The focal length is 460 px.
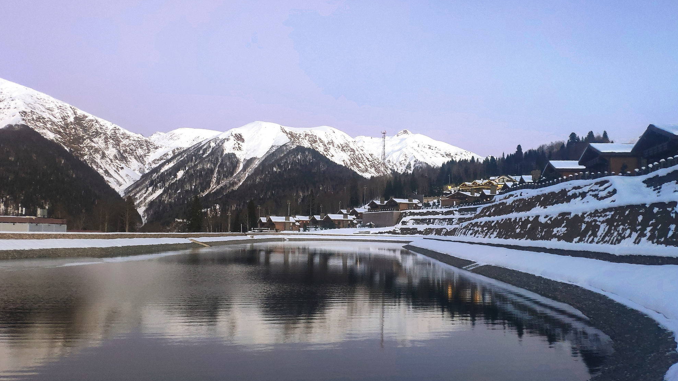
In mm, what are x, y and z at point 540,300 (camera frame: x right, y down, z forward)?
(9050, 4924, 20817)

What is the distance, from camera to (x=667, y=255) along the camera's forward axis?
18.7 m

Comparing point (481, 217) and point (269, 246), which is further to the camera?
point (269, 246)

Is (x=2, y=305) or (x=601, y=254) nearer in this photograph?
(x=2, y=305)

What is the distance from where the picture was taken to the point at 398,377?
32.0 feet

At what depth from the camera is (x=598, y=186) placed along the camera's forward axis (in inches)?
1258

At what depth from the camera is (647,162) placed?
43485mm

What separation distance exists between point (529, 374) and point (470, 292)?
13003 mm

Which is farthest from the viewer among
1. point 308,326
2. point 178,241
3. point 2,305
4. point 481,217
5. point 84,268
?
point 178,241

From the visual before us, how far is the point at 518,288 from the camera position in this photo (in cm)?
2512

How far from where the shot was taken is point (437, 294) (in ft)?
72.7

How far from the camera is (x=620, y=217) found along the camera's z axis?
83.7 feet

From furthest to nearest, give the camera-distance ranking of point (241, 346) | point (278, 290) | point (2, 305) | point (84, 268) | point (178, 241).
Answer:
point (178, 241), point (84, 268), point (278, 290), point (2, 305), point (241, 346)

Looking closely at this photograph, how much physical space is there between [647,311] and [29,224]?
269 ft

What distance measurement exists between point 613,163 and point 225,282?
40541mm

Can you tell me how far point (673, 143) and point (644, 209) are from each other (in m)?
16.4

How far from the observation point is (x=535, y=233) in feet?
121

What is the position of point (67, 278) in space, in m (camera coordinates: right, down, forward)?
(-15.59, 5.07, 26.46)

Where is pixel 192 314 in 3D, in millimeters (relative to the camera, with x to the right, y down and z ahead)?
(-5116, 4359, 16135)

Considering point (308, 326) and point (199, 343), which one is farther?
point (308, 326)

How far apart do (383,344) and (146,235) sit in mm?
67369

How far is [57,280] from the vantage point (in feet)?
83.8

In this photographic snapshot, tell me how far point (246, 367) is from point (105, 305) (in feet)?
33.0
